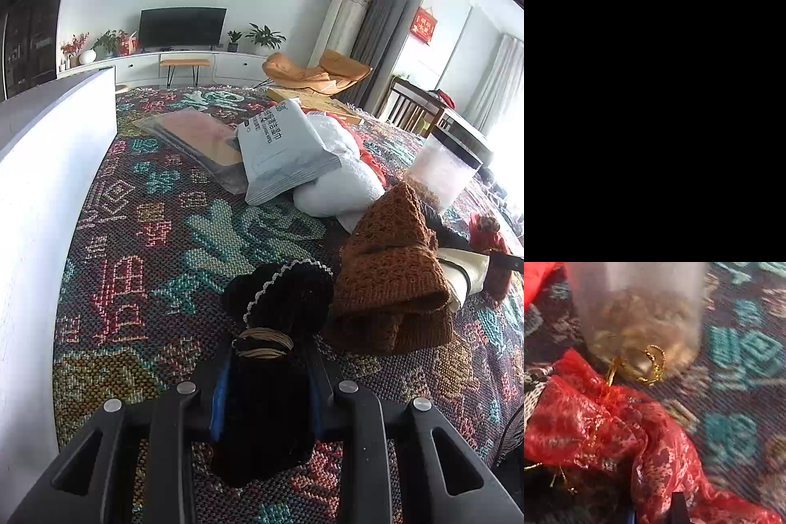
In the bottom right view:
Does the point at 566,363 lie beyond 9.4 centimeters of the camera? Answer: yes
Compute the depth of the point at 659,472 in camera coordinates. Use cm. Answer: 11.5 centimeters
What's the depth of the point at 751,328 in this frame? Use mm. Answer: 237 millimeters
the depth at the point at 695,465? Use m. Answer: 0.129 meters
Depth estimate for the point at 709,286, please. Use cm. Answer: 26.9 centimeters
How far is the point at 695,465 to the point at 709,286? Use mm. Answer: 193 millimeters
